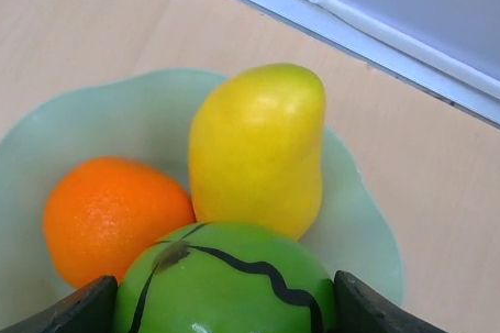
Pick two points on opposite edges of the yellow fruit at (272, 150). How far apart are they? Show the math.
Real span ≈ 5.5 cm
Edges: (189, 147), (320, 152)
Span in pixels = √((320 − 189)² + (152 − 147)²) = 131 px
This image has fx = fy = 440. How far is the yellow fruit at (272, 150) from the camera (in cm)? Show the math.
Depth = focal length × real span ÷ span in pixels = 440 × 5.5 ÷ 131 = 18.5 cm
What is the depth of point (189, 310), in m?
0.109
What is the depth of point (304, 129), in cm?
17.3
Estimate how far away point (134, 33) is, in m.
0.300
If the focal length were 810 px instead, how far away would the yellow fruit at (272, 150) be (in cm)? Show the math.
Depth = focal length × real span ÷ span in pixels = 810 × 5.5 ÷ 131 = 34.0 cm
